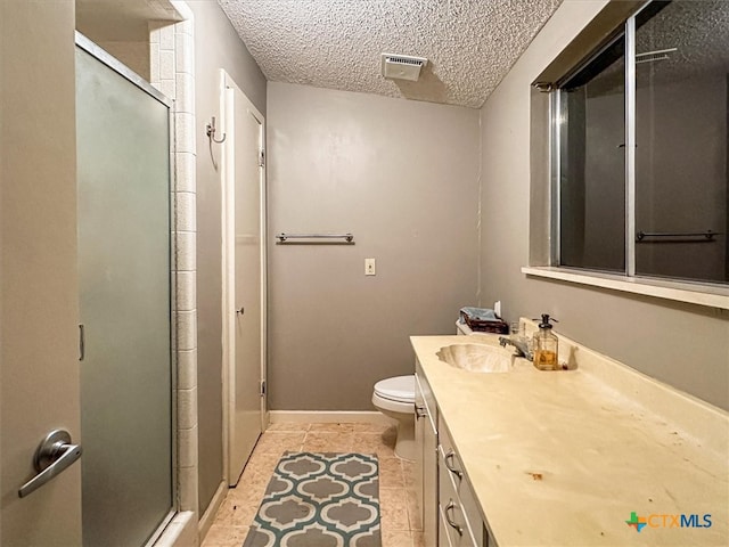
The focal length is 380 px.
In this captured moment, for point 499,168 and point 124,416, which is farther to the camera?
point 499,168

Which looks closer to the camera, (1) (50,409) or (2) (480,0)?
(1) (50,409)

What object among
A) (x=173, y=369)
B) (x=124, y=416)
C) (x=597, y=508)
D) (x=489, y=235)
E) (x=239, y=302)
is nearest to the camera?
(x=597, y=508)

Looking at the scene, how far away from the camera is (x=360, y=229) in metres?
2.69

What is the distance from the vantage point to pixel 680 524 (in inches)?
22.9

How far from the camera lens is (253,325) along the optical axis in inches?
92.6

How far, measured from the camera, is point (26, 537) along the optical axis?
581 mm

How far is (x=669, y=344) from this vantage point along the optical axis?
0.94m

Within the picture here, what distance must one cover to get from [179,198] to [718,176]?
6.14 ft

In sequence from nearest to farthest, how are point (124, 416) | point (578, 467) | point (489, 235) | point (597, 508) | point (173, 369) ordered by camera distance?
point (597, 508) → point (578, 467) → point (124, 416) → point (173, 369) → point (489, 235)

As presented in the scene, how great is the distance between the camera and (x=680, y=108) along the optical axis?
1.29 meters

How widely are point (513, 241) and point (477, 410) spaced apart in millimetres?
1275

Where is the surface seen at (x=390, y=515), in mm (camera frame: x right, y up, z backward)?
(121, -1146, -1779)

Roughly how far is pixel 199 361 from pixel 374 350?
1.37 metres

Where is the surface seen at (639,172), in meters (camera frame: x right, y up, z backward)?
(0.93, 0.34, -1.27)

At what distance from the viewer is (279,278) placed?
270 cm

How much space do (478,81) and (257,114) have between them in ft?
4.50

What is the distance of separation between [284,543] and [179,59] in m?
2.01

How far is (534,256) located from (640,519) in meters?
1.34

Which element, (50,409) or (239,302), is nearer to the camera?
(50,409)

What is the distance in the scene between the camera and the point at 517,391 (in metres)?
1.11

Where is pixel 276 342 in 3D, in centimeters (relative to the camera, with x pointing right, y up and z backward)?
(-64, -50, -271)

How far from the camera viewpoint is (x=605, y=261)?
1.45 m
